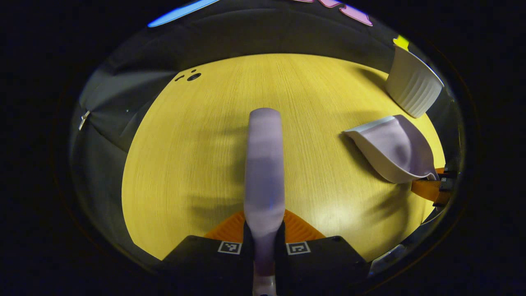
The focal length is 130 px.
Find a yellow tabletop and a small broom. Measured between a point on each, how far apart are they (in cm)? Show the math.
Yellow tabletop: pixel (193, 156), depth ≈ 21.9 cm
Small broom: pixel (264, 164), depth ≈ 11.8 cm
Difference across the image ≈ 12.9 cm
Depth difference = 21.9 - 11.8 = 10.1 cm
Distance = √(difference across the image² + depth difference²) = √(12.9² + 10.1²) = 16.4 cm
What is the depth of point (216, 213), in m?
0.17
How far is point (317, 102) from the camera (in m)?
0.25
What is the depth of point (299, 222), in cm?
10.3
